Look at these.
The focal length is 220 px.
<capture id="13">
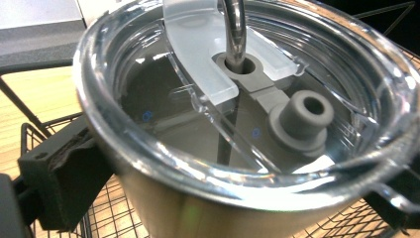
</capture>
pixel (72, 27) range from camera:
1.420 metres.
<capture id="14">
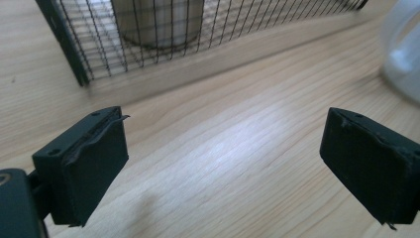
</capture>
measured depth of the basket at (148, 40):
0.196 metres.
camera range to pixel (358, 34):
0.272 metres.
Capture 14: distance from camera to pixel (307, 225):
0.131 metres.
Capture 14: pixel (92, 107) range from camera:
0.161 metres.
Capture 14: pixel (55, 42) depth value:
0.196 metres.
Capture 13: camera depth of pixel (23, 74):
0.274 metres.
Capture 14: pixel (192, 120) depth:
0.165 metres.
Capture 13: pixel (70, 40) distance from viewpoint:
1.417 metres.
